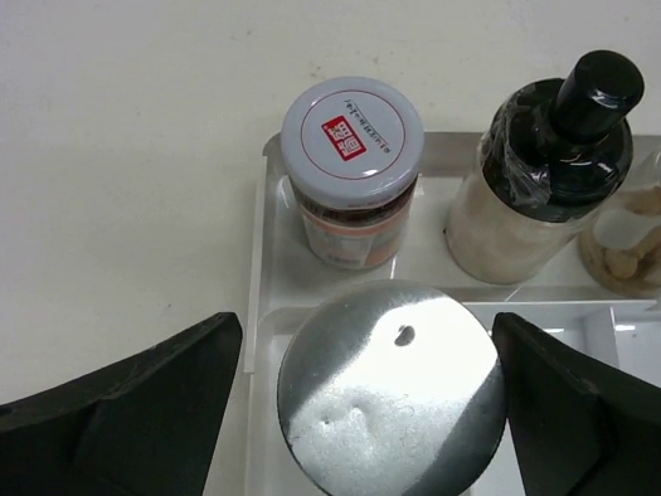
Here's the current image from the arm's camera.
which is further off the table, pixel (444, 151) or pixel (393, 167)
Pixel (393, 167)

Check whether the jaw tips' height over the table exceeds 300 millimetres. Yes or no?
No

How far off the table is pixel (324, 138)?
Roughly 98 millimetres

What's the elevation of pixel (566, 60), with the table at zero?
Roughly 0 millimetres

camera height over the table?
Roughly 278 millimetres

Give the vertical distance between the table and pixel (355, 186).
Roughly 97 millimetres

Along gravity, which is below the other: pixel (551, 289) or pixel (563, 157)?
Pixel (551, 289)

